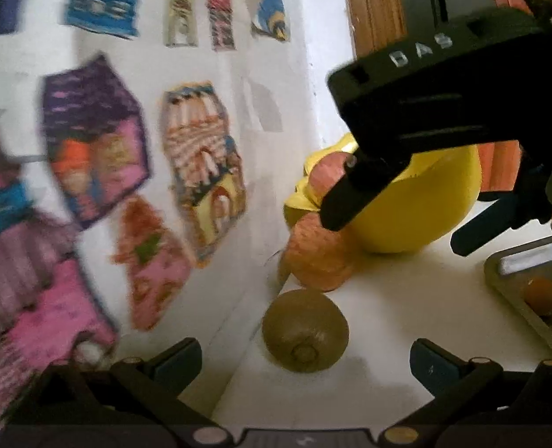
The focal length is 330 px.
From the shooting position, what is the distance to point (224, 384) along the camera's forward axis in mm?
193

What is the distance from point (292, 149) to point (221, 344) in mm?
233

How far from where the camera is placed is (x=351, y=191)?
5.33 inches

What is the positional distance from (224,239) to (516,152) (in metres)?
0.760

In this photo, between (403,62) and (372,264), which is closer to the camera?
(403,62)

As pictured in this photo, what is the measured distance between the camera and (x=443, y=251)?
30.7 cm

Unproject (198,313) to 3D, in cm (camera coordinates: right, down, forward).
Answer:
(-4.3, 4.8, 17.1)

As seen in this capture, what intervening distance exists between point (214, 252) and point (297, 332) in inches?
2.69

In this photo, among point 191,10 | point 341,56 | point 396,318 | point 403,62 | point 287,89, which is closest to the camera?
point 403,62

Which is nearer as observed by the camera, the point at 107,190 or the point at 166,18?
the point at 107,190

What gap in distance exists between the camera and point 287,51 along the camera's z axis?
1.139 feet

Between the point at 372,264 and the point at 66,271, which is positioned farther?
the point at 372,264

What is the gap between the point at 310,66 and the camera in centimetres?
43.6

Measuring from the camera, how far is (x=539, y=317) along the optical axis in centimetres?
17.7

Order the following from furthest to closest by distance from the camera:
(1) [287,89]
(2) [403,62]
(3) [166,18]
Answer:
(1) [287,89]
(3) [166,18]
(2) [403,62]

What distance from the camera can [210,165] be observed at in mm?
198

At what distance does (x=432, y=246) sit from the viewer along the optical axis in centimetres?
31.8

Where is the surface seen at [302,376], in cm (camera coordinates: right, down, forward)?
(1.6, 9.8, 19.5)

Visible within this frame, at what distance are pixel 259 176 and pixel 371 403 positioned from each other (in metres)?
0.189

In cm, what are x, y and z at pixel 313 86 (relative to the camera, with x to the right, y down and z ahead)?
(5.1, -20.3, 44.7)

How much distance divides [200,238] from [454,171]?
197 mm

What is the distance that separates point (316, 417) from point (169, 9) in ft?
0.830

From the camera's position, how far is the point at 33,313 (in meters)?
0.086
